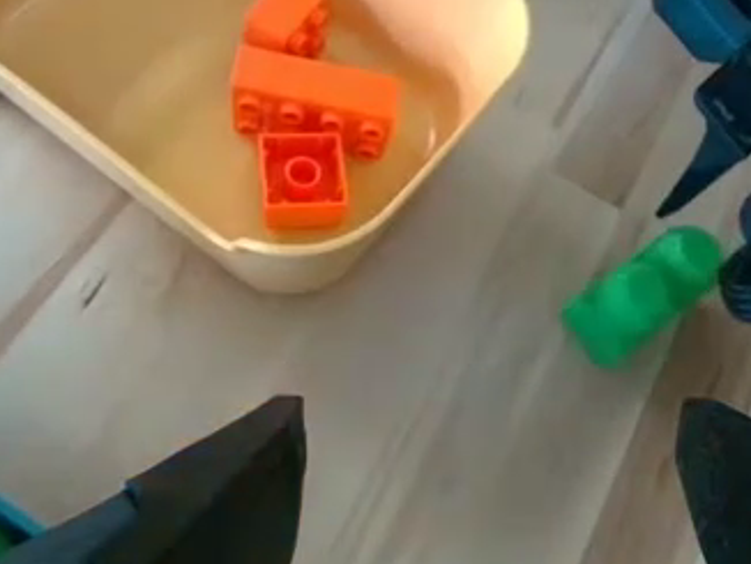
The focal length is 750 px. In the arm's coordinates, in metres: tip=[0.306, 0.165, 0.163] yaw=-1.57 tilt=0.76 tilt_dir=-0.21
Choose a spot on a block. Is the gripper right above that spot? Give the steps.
Block: pixel (641, 295)
Spot straight below the gripper: (372, 541)
Offset right in the picture ≈ 0.101 m
Offset up in the picture ≈ 0.093 m
Picture right, in the arm's axes = (cos(yaw), sin(yaw)) = (cos(-1.57), sin(-1.57)) = (0.001, -1.000)
Picture up, in the arm's axes = (-sin(yaw), cos(yaw)) = (1.000, 0.001)
Move = offset right × picture right + offset up × picture up = 0.101 × (0.001, -1.000) + 0.093 × (1.000, 0.001) = (0.093, -0.101) m
New position = tip + move = (0.306, 0.165) + (0.093, -0.101) = (0.399, 0.064) m
Length of the move = √(0.093² + (-0.101)²) = 0.137 m
Lined up (within 0.02 m)? 0.137 ≥ 0.02, so no
